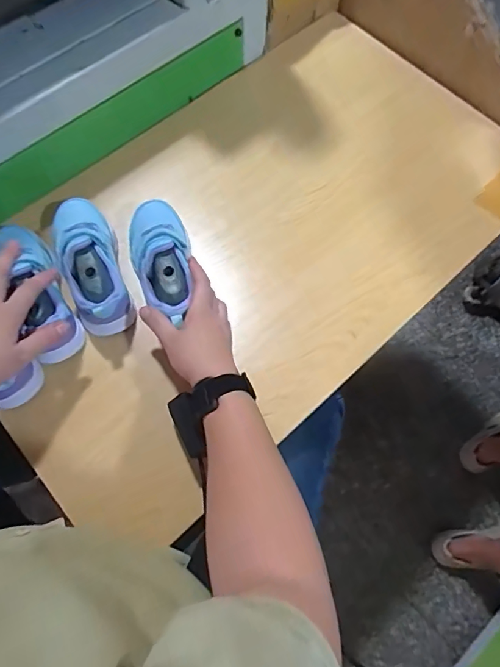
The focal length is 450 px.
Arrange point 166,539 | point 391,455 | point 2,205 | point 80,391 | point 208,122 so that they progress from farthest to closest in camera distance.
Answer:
1. point 391,455
2. point 208,122
3. point 2,205
4. point 80,391
5. point 166,539

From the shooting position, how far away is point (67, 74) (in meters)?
0.547

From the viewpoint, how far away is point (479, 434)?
1250 mm

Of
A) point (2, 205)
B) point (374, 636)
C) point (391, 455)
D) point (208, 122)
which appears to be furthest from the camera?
point (391, 455)

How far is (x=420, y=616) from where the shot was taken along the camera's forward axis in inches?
43.88

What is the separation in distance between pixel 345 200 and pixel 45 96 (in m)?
0.405

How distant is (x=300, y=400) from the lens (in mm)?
535

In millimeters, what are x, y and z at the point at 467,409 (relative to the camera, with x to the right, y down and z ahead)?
(623, 218, 1295)

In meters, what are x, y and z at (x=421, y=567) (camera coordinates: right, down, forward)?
(0.437, 0.596, 1.149)

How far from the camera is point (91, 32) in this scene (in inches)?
22.63

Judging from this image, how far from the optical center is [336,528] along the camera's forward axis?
46.66 inches

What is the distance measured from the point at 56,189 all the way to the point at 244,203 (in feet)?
0.883

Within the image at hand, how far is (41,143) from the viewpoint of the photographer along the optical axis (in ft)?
1.901

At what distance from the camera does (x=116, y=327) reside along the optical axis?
0.547m

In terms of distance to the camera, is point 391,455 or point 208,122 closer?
point 208,122

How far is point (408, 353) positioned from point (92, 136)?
3.494 feet

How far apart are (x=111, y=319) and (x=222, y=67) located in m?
0.442

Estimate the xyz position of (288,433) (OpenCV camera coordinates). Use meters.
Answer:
(0.045, 0.116, 0.527)

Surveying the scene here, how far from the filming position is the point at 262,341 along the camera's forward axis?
565 mm

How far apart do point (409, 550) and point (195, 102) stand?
3.715 ft

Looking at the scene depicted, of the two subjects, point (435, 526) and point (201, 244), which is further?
point (435, 526)

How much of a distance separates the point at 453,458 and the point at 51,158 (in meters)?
1.183

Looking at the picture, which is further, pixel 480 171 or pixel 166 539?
pixel 480 171
